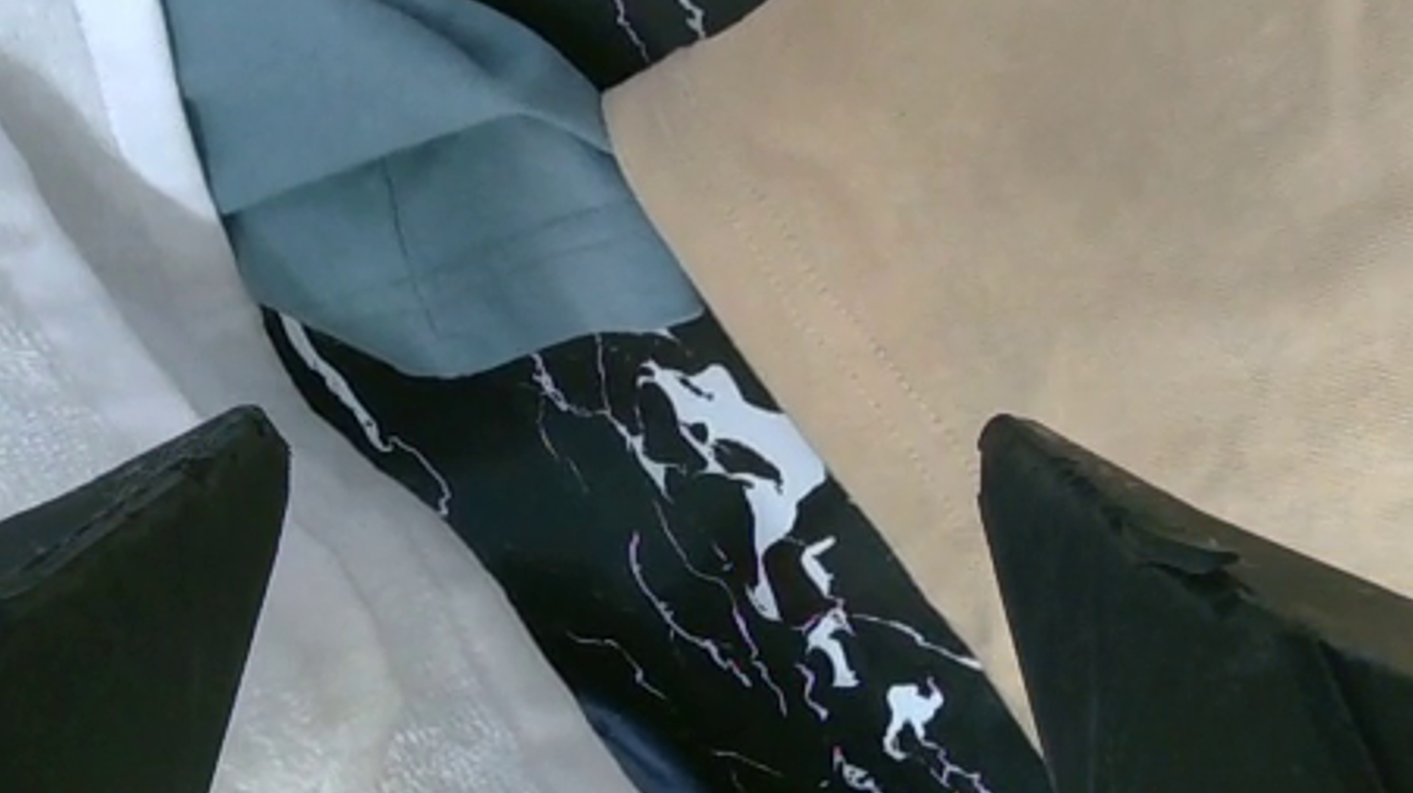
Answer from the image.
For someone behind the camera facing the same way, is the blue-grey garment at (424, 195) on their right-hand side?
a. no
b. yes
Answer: a.
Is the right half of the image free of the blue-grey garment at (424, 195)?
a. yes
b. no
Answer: a.
